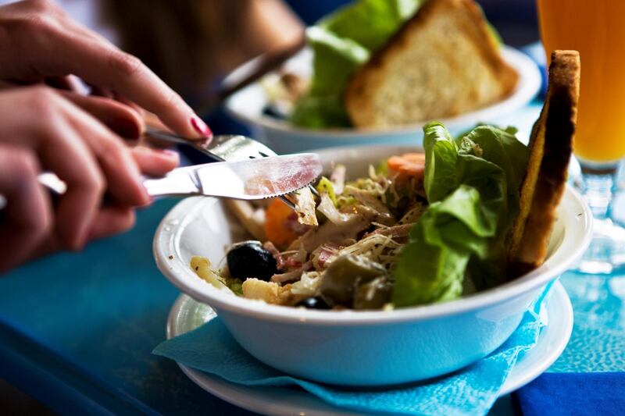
Q1. Tell me the actual length of the white plate at x=317, y=407. Roughly is fine. Reply in plain English.
A1. It comes to about 15 centimeters.

Q2. Camera distance of the green lettuce at x=462, y=213? Roughly is fine. Reply in plain English.
A2. Maybe 38 centimeters.

Q3. What's the distance to the silver knife from the camera position? Roughly is fine. Reply in plain English.
A3. The silver knife sits about 41 centimeters away.

